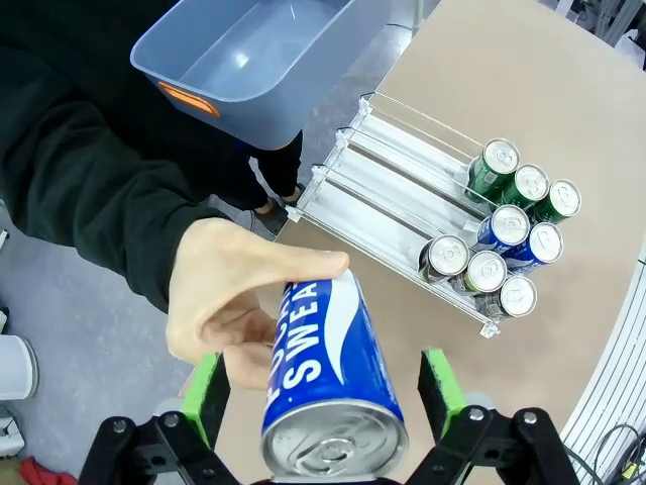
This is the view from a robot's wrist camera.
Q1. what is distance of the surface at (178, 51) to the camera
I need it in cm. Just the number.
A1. 36.1

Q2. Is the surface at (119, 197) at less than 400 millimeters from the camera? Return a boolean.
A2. True

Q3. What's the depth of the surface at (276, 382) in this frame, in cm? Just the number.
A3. 12.6

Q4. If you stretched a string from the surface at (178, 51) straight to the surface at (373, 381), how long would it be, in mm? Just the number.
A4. 413

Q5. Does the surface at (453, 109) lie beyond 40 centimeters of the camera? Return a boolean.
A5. True

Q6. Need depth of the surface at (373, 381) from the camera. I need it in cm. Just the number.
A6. 11.5

